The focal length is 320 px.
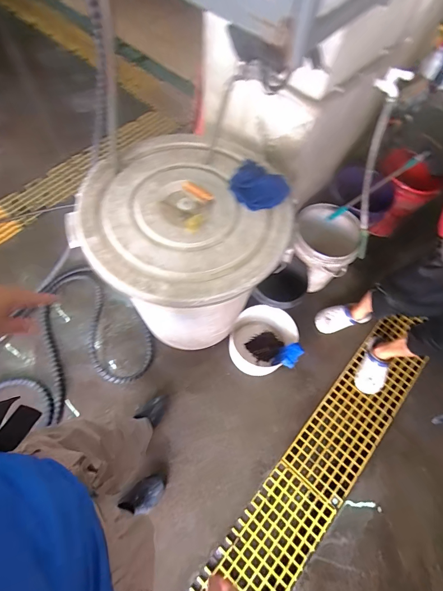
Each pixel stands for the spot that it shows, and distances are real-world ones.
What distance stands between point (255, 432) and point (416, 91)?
2.425m

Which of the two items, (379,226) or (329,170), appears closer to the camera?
(329,170)

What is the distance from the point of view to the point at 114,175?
103.7cm

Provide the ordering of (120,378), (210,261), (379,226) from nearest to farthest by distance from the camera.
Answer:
(210,261), (120,378), (379,226)

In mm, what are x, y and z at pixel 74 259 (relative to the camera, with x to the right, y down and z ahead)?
(-780, -192, 1691)

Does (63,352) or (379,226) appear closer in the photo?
(63,352)

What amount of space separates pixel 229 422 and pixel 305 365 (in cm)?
44.9

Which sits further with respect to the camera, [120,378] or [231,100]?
[120,378]

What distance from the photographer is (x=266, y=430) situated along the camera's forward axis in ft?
4.599

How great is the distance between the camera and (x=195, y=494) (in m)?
1.274

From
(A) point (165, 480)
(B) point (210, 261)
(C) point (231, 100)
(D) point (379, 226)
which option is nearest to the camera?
(B) point (210, 261)

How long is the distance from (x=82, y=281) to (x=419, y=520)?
6.193 feet

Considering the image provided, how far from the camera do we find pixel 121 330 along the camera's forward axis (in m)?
1.568

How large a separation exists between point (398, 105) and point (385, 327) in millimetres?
1583

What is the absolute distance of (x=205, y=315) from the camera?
3.420 ft

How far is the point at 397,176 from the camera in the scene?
156.1 centimetres

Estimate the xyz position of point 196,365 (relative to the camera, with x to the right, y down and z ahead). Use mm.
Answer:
(-116, 326, 1484)

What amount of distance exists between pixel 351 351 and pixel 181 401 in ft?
2.818

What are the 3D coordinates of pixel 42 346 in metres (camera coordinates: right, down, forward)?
(-0.831, 0.238, 1.474)

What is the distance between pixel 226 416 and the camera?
1.422 m

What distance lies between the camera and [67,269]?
168.0cm

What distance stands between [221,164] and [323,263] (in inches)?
25.37

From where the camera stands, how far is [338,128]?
1144 millimetres
